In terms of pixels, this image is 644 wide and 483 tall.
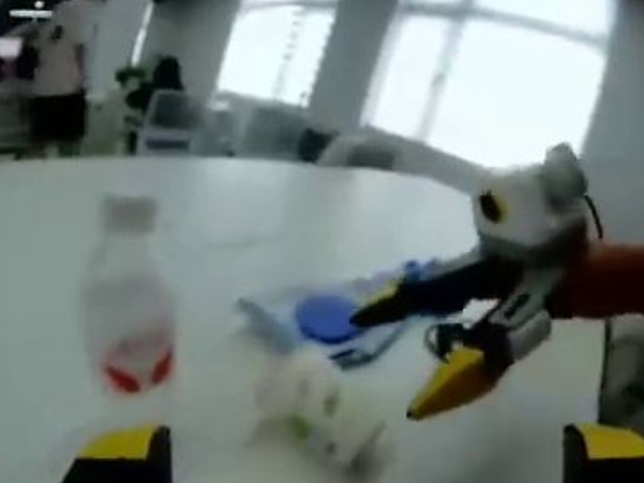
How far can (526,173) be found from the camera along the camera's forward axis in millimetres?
218

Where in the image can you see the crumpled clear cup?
(325, 409)

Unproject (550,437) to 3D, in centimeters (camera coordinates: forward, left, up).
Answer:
(30.4, -23.8, -20.6)

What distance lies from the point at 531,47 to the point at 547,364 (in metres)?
2.551

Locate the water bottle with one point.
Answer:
(126,320)

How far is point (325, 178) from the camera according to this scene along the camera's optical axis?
1.296m

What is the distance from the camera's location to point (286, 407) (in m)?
0.245

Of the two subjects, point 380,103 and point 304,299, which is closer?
point 304,299

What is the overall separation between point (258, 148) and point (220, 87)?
2264 millimetres

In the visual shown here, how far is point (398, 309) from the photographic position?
30.2cm

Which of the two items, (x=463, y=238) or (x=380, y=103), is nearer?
(x=463, y=238)

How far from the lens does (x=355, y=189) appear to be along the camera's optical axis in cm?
126.3

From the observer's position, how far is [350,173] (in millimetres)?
1587

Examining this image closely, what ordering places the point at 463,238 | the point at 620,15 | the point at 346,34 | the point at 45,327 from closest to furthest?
the point at 45,327 → the point at 463,238 → the point at 620,15 → the point at 346,34

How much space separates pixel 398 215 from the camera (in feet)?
3.473

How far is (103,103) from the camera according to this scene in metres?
2.491

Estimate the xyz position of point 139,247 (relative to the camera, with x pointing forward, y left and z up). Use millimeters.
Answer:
(177, 94, -2)

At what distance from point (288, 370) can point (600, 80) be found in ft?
8.755

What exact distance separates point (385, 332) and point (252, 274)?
0.643 ft
